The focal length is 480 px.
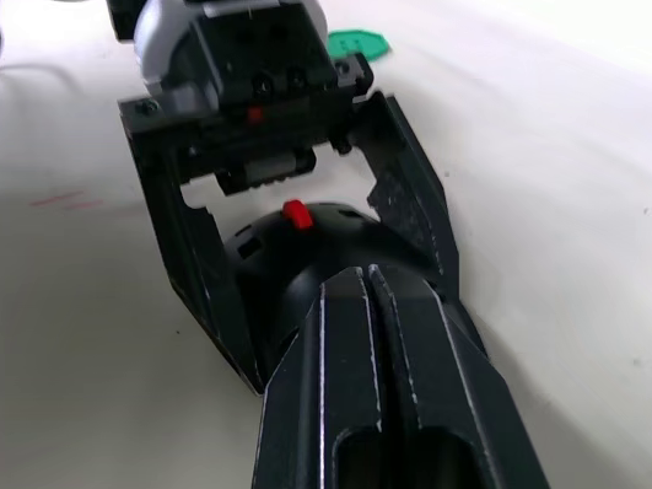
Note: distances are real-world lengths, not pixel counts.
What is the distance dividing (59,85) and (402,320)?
0.304 meters

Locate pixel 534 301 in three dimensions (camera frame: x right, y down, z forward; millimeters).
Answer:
(70, 19, 162)

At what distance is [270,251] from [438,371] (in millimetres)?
96

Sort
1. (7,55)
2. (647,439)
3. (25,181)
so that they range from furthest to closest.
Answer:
(7,55), (25,181), (647,439)

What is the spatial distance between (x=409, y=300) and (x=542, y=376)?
0.291 feet

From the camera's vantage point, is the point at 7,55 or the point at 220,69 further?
the point at 7,55

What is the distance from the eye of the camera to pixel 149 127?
0.134 meters

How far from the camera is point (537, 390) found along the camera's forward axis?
0.454 ft

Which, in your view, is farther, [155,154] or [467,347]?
[155,154]

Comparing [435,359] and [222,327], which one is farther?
[222,327]

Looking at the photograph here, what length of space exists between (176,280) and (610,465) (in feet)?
0.406

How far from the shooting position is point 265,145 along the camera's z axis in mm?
166

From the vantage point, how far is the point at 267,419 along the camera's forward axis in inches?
2.41

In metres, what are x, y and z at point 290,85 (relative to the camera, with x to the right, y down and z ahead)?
(-0.011, -0.047, 0.143)

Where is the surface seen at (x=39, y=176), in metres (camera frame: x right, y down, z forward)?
(-0.134, -0.032, 0.224)

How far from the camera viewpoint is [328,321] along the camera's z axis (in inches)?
2.83

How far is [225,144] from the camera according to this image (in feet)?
0.509

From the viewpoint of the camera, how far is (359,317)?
7.2cm

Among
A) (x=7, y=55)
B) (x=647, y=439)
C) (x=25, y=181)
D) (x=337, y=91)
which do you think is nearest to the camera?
(x=647, y=439)

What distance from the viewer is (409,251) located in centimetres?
15.3

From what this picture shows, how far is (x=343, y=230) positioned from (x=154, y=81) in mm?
80

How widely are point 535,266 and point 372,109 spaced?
0.265 ft

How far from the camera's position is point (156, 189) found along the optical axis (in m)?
0.139
